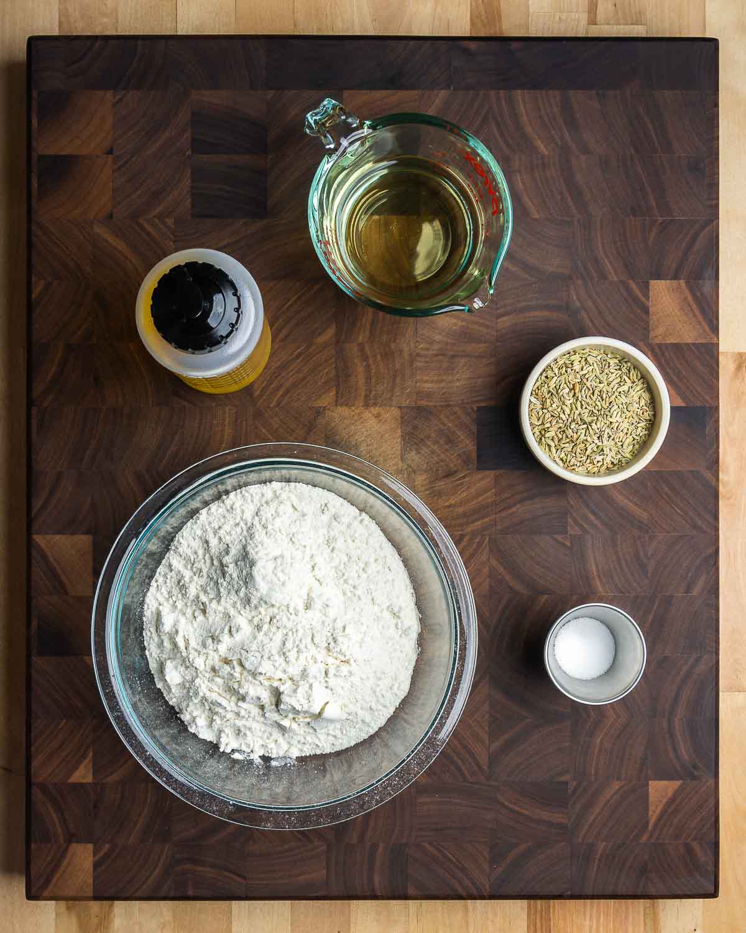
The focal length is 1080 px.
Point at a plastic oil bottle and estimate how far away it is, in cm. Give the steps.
Pixel: (204, 320)
Edges: (165, 259), (245, 385)
Size in the image = √((245 − 165)² + (385 − 259)²) = 149 px
Actual size ≈ 7.9 cm
Distance from the camera = focal length × actual size / size in the image = 1080 × 7.9 / 149 = 57.3 cm
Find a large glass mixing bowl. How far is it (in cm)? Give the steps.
Pixel: (311, 774)
Edges: (95, 653), (475, 647)
Size in the image = √((475 − 95)² + (653 − 647)²) = 380 px
Actual size ≈ 21.4 cm
Distance from the camera = focal length × actual size / size in the image = 1080 × 21.4 / 380 = 60.8 cm
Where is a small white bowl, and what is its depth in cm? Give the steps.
Pixel: (654, 430)
Edges: (531, 453), (662, 376)
Size in the image = √((662 − 531)² + (453 − 376)²) = 152 px
Actual size ≈ 8.6 cm
Distance from the camera = focal length × actual size / size in the image = 1080 × 8.6 / 152 = 61.1 cm
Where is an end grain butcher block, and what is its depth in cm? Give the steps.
Pixel: (399, 415)
Edges: (314, 43), (471, 892)
Size in the image = √((471 − 314)² + (892 − 43)²) = 863 px
Actual size ≈ 50.4 cm
Distance from the camera = focal length × actual size / size in the image = 1080 × 50.4 / 863 = 63.1 cm
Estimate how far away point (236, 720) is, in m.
0.580
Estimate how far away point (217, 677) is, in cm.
57.1
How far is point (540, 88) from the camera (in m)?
0.630
